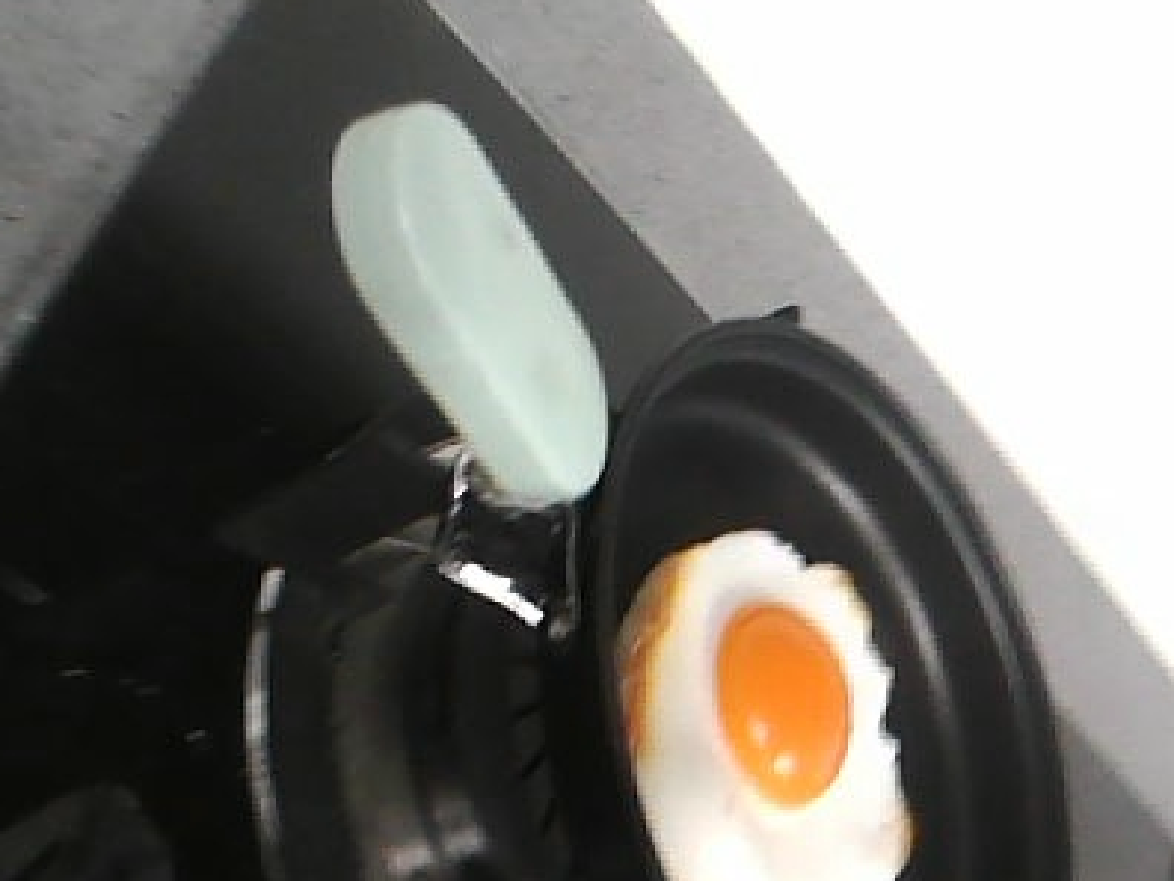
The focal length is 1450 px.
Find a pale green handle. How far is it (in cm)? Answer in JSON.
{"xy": [469, 301], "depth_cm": 19.1}
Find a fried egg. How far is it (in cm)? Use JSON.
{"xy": [769, 760], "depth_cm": 28.5}
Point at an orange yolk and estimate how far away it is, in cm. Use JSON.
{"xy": [787, 701], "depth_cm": 29.0}
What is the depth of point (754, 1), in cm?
48.2
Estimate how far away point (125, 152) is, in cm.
29.9
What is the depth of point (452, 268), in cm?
18.8
